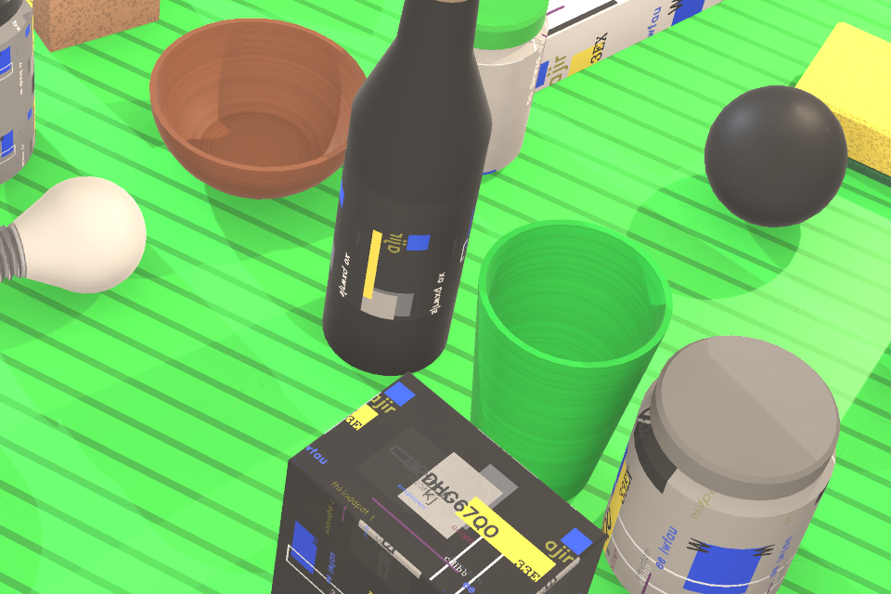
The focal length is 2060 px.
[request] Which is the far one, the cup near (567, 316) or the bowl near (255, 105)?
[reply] the bowl
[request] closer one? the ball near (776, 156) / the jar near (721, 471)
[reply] the jar
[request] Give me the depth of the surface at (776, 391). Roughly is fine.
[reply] about 837 millimetres
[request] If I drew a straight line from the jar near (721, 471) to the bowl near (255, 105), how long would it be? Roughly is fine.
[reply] about 357 millimetres
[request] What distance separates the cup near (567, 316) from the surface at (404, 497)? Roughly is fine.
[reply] about 219 millimetres
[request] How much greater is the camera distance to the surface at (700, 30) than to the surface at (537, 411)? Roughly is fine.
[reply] about 293 millimetres
